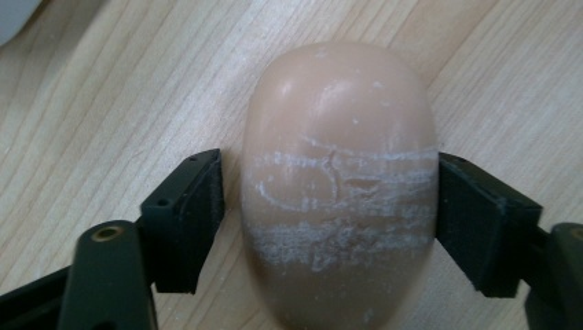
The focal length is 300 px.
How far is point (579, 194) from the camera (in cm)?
10.7
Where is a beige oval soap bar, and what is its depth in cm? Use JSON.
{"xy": [338, 178], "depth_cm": 6.8}
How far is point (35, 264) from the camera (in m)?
0.108
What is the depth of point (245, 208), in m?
0.074
